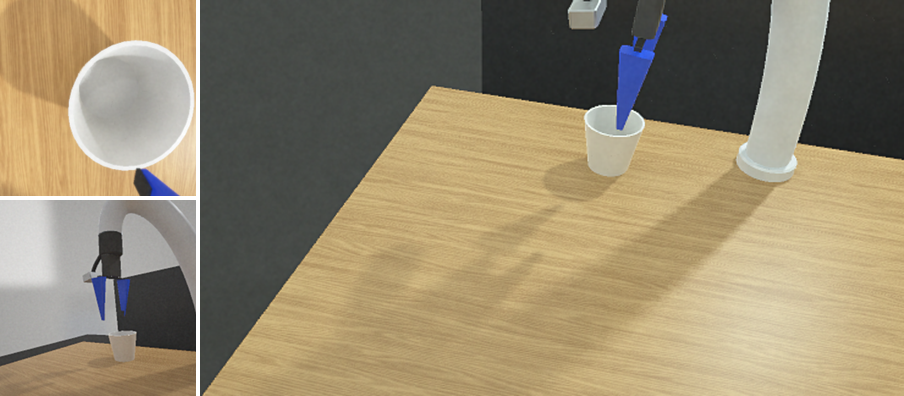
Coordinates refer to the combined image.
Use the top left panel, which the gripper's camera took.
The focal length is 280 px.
What's the depth of the cup @ <131, 105> in this frame?
A. 10 in B. 79 in C. 40 in D. 20 in

A

What's the depth of the surface at <171, 84> in this frame?
A. 8 in B. 12 in C. 6 in

A

What's the depth of the surface at <60, 65> in this frame?
A. 5 in B. 10 in

B

What's the depth of the surface at <193, 54> in this frame?
A. 22 in B. 11 in

B

